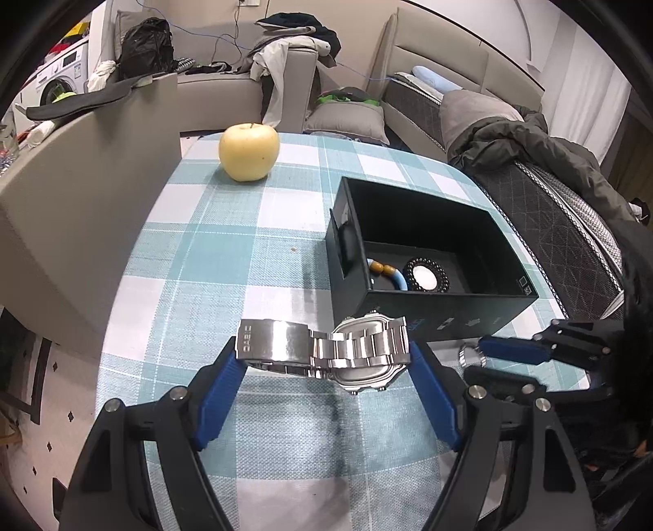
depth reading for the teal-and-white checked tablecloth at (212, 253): 21.1 centimetres
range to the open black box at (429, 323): 16.8 centimetres
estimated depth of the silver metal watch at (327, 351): 11.5 centimetres
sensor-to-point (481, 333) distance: 20.5 centimetres
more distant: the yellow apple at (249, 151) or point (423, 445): the yellow apple at (249, 151)
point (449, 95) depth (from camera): 76.1 centimetres
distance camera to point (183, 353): 15.3 centimetres
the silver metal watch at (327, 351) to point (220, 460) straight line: 10.3 centimetres
